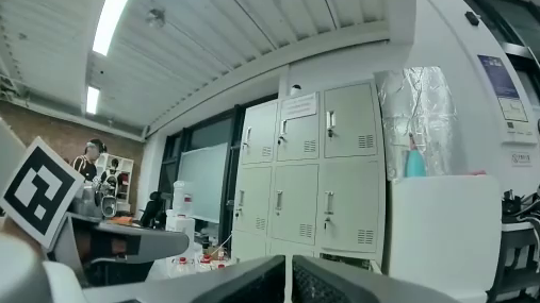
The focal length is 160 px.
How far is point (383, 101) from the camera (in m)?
0.742
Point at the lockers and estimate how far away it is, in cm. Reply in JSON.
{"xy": [312, 188], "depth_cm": 77.5}
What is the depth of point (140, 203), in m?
2.800
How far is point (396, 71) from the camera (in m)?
0.728
